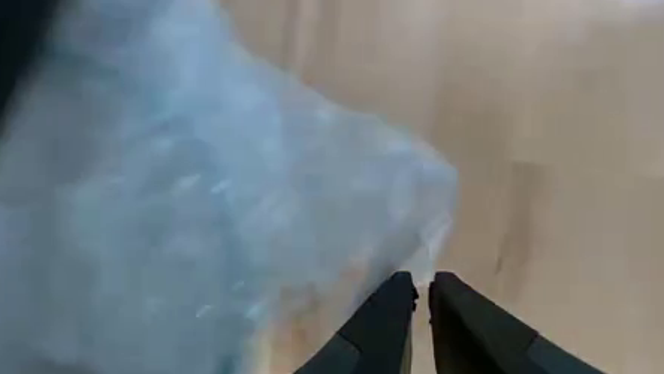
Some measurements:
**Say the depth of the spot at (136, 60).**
The distance between the lens and the spot at (136, 60) is 17 cm.

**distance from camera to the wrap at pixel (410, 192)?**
The wrap at pixel (410, 192) has a depth from the camera of 18 cm.

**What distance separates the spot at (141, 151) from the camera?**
The camera is separated from the spot at (141, 151) by 16 cm.

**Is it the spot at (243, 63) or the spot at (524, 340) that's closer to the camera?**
Of the spot at (243, 63) and the spot at (524, 340), nearest the camera position is the spot at (524, 340).

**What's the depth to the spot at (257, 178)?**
The distance between the camera and the spot at (257, 178) comes out to 17 cm.

